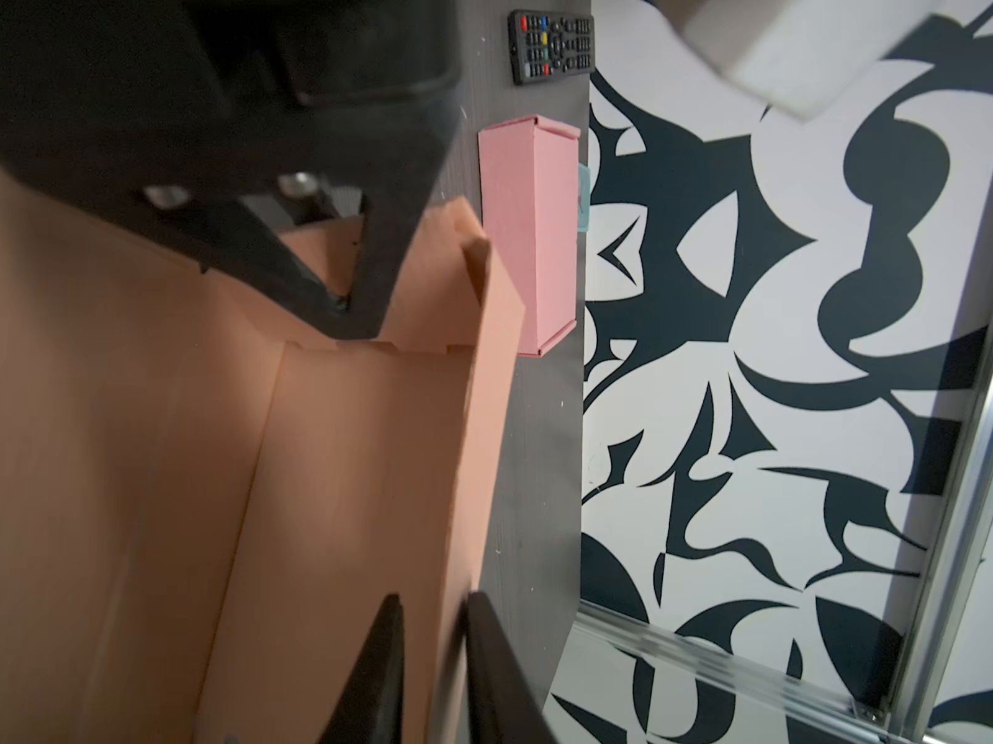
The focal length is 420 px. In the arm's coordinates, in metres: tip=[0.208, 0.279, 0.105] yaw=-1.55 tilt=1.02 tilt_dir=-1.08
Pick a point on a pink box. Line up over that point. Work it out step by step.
Pink box: pixel (529, 148)
Where the gripper would land: (216, 520)
Gap right in the picture ≈ 0.195 m
Gap up in the picture ≈ 0.178 m
Picture right, in the arm's axes = (cos(yaw), sin(yaw)) = (cos(-1.55), sin(-1.55)) = (0.021, -1.000)
Picture up, in the arm's axes = (-sin(yaw), cos(yaw)) = (1.000, 0.021)
Move = gap right × picture right + gap up × picture up = 0.195 × (0.021, -1.000) + 0.178 × (1.000, 0.021) = (0.182, -0.191) m
Goal = tip + move = (0.208, 0.279) + (0.182, -0.191) = (0.390, 0.088) m
Length of the move = √(0.182² + (-0.191)²) = 0.264 m
Lined up to begin with (within 0.02 m)? 0.264 ≥ 0.02, so no
